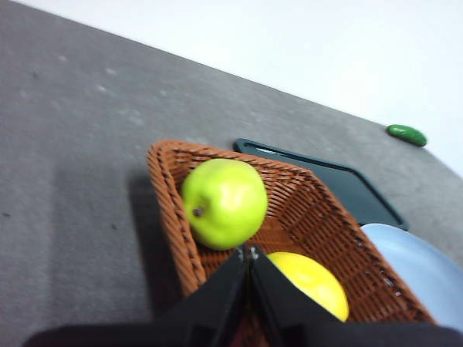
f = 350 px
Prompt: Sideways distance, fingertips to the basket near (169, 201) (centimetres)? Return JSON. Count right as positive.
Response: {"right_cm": -5}

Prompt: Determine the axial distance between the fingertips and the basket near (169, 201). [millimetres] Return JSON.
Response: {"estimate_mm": 103}

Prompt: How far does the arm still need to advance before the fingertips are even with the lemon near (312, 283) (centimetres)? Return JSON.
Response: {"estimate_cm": 8}

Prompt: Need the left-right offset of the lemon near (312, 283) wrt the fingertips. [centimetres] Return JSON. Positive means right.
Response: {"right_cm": 4}

